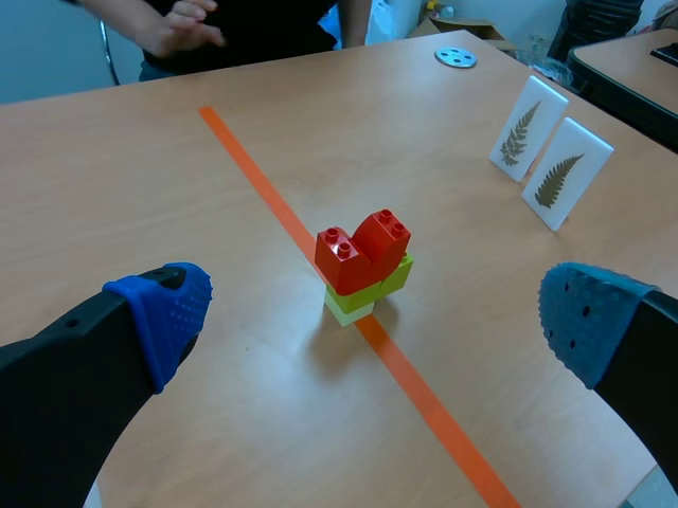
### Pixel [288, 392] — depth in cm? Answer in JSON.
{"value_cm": 31.8}

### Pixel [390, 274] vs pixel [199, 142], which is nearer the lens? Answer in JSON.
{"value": "pixel [390, 274]"}

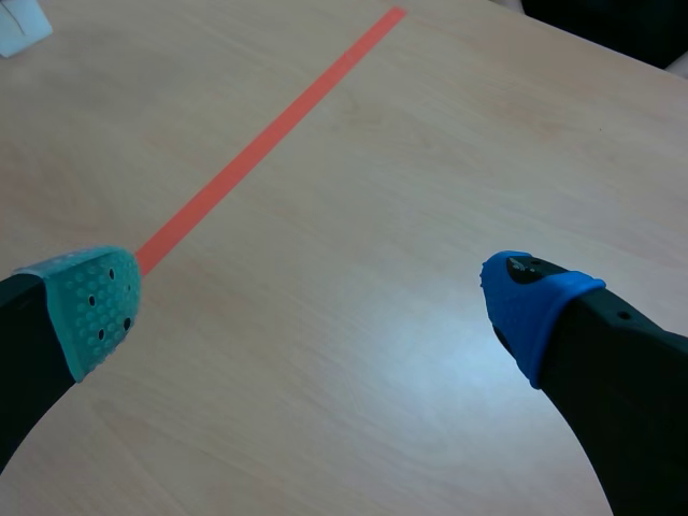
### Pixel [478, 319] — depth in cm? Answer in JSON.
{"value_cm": 32.8}

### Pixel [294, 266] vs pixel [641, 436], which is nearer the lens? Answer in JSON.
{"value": "pixel [641, 436]"}

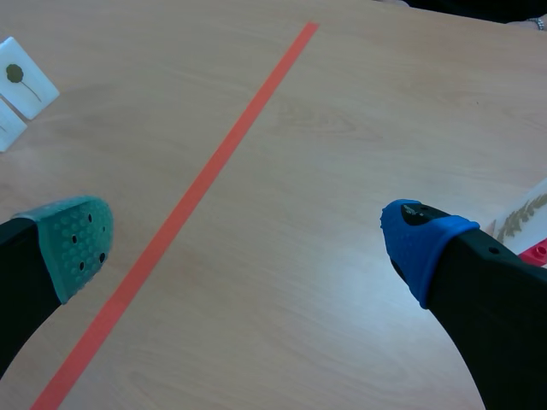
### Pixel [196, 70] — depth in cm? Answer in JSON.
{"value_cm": 48.9}

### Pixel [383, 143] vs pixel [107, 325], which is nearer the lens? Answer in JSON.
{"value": "pixel [107, 325]"}

